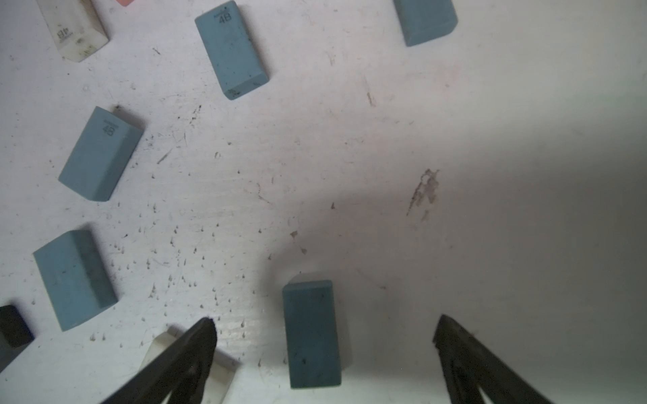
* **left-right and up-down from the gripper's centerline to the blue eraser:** left 0.7cm, down 1.6cm
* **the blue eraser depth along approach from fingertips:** 0.8cm
